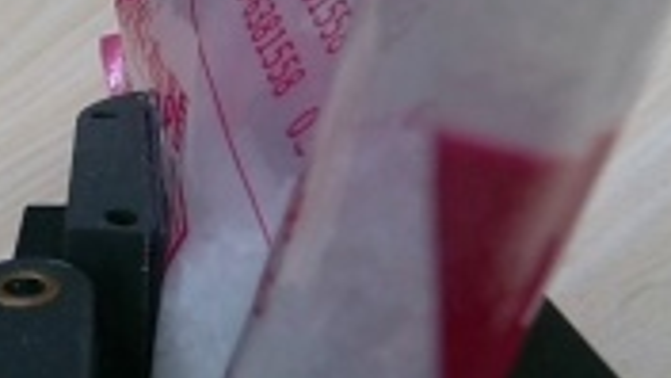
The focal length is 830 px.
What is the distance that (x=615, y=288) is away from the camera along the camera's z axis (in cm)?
19.0

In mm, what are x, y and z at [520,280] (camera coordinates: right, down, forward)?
(11, 6, 54)

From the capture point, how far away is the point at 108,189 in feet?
0.293

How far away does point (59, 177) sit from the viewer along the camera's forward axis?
0.221 m

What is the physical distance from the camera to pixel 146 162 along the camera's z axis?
0.311 feet

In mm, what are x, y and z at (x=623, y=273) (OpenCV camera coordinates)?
(58, 18, 192)

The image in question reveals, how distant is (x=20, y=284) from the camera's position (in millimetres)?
75

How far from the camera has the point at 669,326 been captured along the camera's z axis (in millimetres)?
185

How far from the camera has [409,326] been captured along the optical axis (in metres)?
0.056

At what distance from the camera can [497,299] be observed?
0.055 meters
